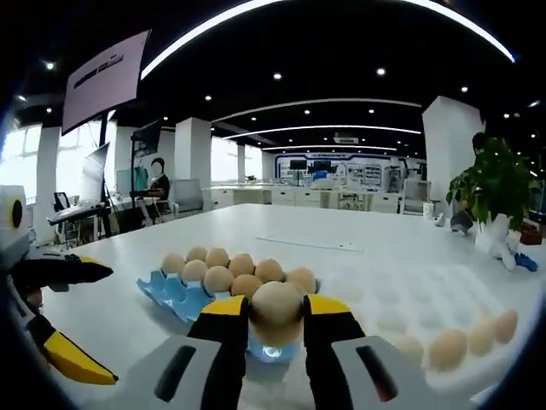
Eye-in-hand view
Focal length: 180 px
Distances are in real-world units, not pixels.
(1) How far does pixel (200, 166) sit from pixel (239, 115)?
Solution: They're about 178 cm apart.
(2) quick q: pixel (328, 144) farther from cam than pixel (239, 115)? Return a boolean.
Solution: True
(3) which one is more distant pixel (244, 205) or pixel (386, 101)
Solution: Pixel (386, 101).
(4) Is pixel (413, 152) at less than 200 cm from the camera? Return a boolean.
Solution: False
